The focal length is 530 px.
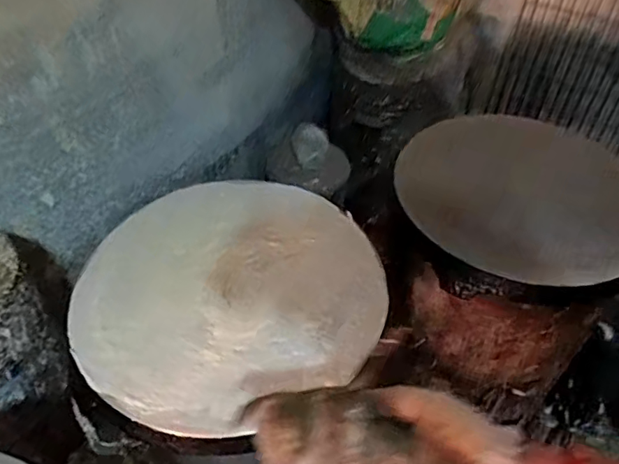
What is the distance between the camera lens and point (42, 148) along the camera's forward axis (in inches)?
44.28

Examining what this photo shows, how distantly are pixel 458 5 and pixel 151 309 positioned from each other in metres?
1.81

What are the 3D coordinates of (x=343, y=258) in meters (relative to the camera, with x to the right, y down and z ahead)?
(0.045, 0.035, 0.701)

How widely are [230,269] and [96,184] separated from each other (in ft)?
2.46

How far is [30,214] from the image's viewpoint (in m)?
1.16

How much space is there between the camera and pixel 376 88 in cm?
187.3

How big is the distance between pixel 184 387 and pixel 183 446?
0.193ft

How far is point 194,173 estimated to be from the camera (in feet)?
5.27

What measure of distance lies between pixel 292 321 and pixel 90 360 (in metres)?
0.23

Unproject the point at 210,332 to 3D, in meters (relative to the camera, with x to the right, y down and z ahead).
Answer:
(-0.115, 0.117, 0.619)

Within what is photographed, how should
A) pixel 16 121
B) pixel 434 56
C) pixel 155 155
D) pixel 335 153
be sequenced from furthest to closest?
pixel 434 56 > pixel 335 153 > pixel 155 155 > pixel 16 121

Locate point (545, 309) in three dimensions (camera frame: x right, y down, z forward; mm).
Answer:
(332, 110, 749)

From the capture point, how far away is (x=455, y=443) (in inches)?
15.21

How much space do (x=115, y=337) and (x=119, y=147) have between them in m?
0.82

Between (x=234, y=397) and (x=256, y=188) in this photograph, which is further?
(x=256, y=188)

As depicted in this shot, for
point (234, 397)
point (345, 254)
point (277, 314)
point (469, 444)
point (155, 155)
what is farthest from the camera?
point (155, 155)

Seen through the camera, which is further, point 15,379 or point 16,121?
point 16,121

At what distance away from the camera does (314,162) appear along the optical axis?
1.75 m

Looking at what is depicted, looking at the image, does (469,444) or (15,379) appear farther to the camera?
(15,379)

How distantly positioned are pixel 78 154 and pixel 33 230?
7.75 inches

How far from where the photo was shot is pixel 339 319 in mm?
637

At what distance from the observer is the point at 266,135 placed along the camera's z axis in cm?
184.4

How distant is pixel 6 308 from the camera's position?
82.2 centimetres
